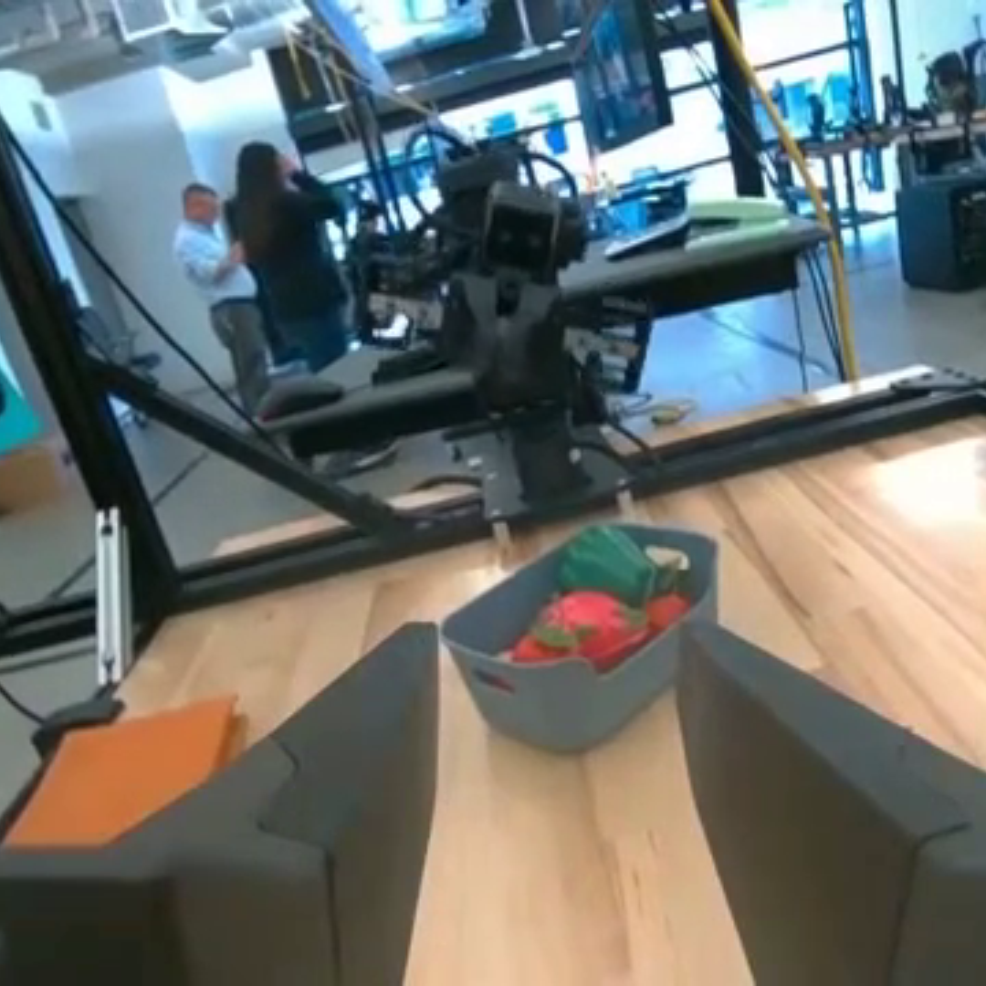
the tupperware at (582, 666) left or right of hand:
Right.
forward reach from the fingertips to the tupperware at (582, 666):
11.0 in.
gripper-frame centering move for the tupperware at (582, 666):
1.4 in to the right and 6.7 in down.
